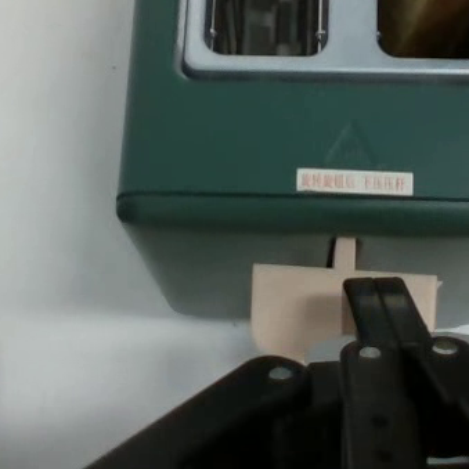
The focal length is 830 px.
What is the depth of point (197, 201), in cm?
22.2
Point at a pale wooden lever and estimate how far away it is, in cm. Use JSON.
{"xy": [299, 309], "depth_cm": 22.4}
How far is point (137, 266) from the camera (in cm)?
37.3
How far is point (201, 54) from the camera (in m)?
0.231
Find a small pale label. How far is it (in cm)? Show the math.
Location: (354, 181)
Endpoints: (296, 179), (412, 184)
Size in the image = sqrt((412 - 296)**2 + (184 - 179)**2) = 116 px
True size ~ 3.0 cm
Depth = focal length * true size / size in the image = 830 * 3.0 / 116 = 21.5 cm
